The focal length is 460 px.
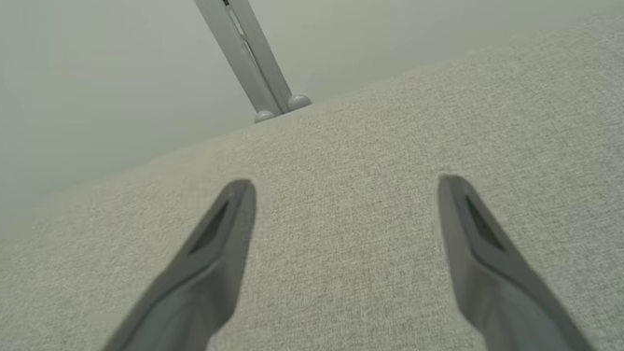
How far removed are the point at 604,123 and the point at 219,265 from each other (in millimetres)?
276

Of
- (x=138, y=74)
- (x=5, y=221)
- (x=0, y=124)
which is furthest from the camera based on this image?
(x=0, y=124)

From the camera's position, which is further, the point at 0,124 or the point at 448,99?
the point at 0,124

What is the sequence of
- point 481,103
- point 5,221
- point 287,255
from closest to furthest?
point 287,255
point 481,103
point 5,221

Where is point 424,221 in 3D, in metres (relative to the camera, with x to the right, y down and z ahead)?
(0.065, 0.027, 0.265)

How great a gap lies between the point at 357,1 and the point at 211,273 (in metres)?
0.69

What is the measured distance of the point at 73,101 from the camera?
817 millimetres

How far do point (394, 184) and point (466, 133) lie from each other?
0.07 m

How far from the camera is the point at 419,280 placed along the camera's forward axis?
237 mm

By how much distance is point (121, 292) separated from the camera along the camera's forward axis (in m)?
0.32

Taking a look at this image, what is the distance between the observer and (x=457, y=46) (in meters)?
0.74

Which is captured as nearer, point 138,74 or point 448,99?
point 448,99

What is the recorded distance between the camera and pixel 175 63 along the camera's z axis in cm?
76.9

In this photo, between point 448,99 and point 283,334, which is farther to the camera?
point 448,99

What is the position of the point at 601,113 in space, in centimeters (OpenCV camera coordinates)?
(18.3, -3.9, 28.2)

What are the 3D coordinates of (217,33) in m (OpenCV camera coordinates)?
(-0.152, -0.229, 0.740)

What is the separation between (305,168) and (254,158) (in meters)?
0.07

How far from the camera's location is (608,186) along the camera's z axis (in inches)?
9.32

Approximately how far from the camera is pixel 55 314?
13.11 inches

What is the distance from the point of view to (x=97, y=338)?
295mm

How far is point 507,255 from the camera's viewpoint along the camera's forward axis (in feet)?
0.27

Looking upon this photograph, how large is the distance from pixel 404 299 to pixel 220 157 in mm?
255

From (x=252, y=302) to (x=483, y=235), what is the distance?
0.658 ft
